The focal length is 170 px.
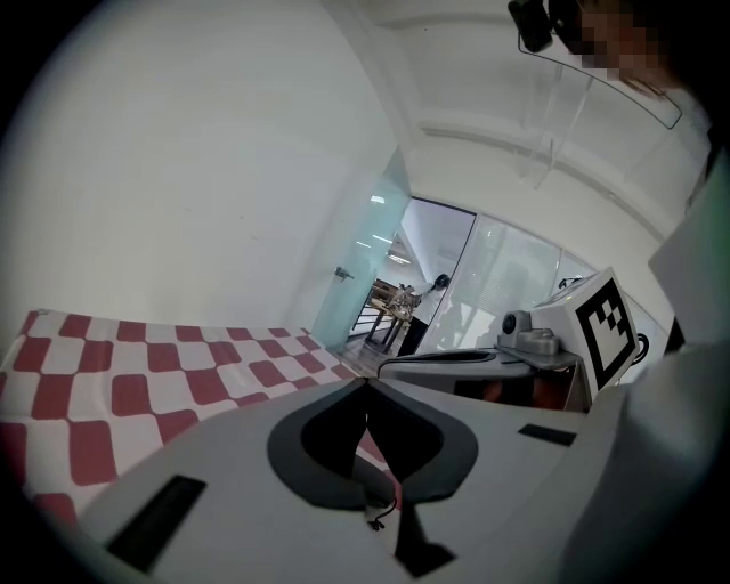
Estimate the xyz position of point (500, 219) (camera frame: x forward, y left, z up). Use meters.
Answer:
(1.628, -1.603, 0.879)

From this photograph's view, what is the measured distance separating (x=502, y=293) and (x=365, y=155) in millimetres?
1948

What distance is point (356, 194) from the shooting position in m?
1.342

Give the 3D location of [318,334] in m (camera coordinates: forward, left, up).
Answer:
(1.686, 0.456, -0.413)

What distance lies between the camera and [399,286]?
2948 mm

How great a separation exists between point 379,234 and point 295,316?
1.232 metres

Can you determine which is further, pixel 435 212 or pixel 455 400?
pixel 435 212

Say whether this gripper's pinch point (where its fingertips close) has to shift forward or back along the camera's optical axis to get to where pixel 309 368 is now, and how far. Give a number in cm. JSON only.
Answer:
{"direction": "forward", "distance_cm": 33.2}

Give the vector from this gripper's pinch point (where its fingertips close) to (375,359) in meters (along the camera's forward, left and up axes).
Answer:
(2.552, -0.183, -1.007)

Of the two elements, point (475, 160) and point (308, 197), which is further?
point (475, 160)

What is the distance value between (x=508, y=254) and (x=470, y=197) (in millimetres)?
833

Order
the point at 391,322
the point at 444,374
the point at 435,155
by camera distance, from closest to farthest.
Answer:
the point at 444,374, the point at 435,155, the point at 391,322

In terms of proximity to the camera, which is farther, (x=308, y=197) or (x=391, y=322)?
(x=391, y=322)

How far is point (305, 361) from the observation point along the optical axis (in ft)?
1.543

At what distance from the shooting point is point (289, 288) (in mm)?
1230

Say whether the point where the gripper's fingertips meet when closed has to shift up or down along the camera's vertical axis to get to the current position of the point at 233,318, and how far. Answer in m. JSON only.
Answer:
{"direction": "down", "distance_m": 0.103}

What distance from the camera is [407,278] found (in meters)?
2.942

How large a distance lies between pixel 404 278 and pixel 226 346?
2847 millimetres

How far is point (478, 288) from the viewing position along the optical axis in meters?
1.740

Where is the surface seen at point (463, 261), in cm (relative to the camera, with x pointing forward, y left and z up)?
(182.7, -116.0, 37.6)

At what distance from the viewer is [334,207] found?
123.7 centimetres

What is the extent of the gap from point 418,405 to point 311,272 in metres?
1.383

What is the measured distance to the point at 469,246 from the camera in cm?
180.3

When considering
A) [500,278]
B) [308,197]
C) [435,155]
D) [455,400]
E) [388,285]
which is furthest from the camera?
[388,285]

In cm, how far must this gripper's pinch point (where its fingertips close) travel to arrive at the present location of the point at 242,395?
30.8

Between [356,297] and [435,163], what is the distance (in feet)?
7.074

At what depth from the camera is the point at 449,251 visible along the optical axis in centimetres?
221.3
